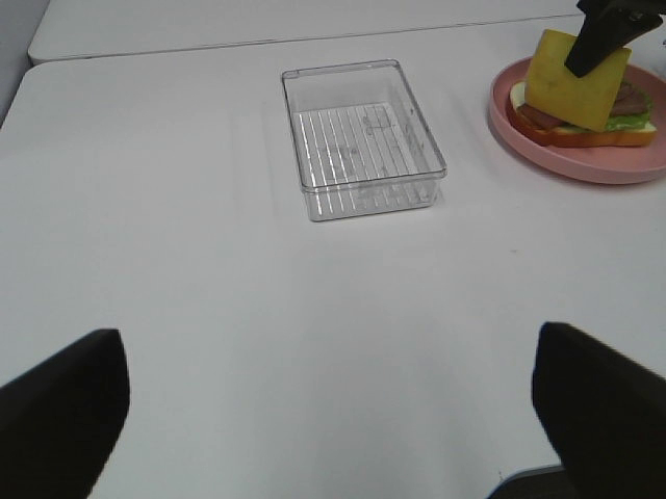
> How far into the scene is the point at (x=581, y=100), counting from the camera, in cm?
51.2
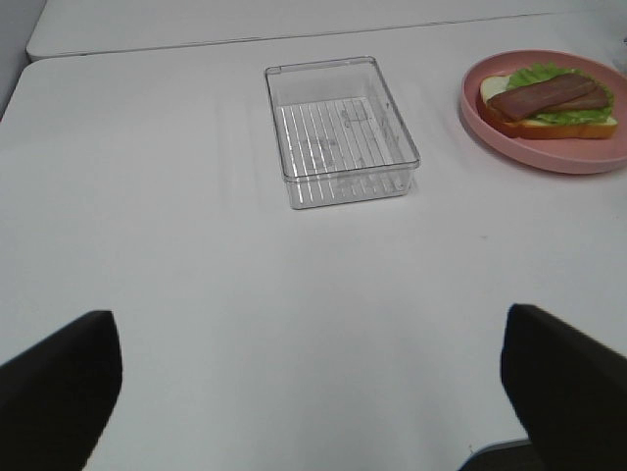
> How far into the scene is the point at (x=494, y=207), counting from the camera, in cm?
48.5
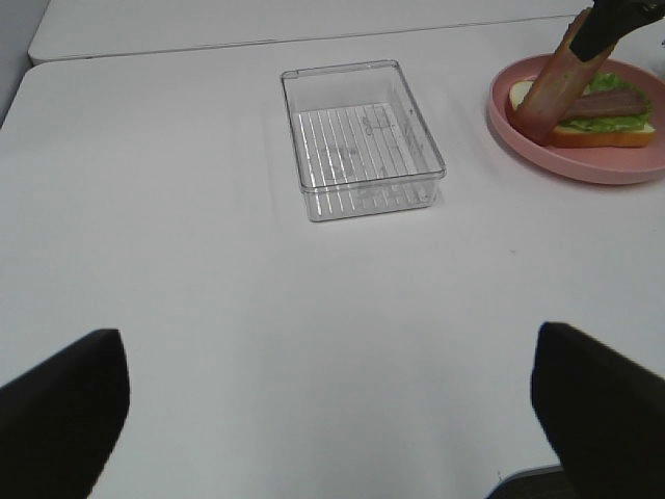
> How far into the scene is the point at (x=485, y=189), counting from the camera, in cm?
51.3
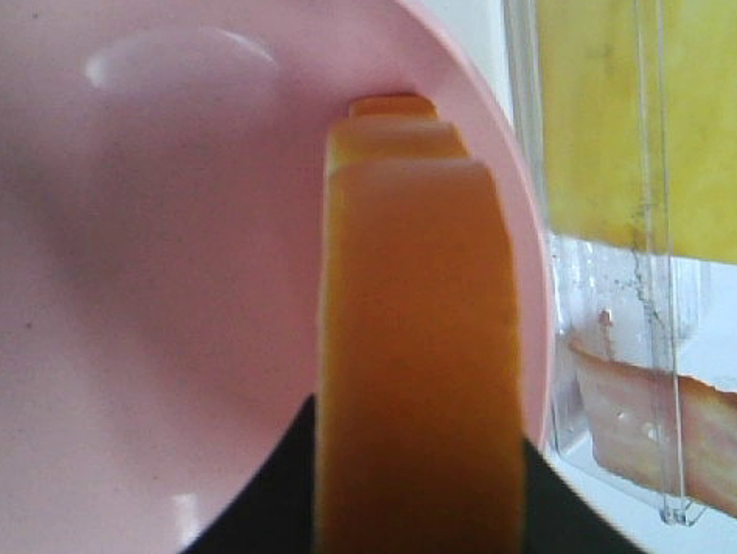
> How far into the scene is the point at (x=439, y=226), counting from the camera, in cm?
7.3
